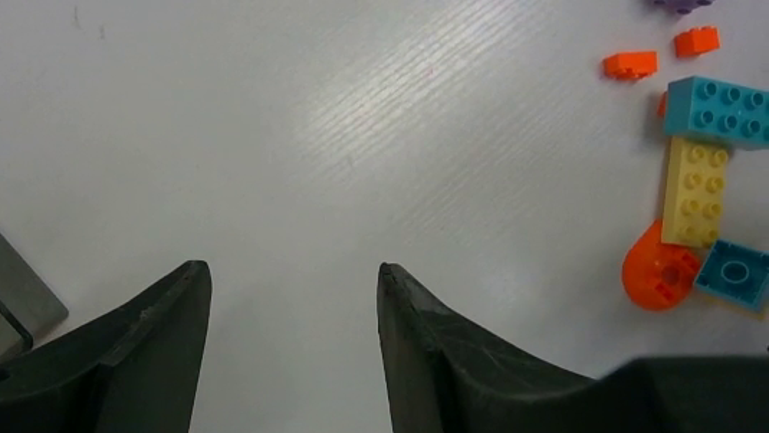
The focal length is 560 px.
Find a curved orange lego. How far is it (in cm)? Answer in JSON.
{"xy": [659, 269], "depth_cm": 33.6}
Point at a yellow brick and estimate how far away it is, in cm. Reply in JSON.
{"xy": [693, 207], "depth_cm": 33.1}
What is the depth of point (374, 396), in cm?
33.5
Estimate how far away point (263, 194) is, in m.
0.327
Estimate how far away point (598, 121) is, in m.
0.341
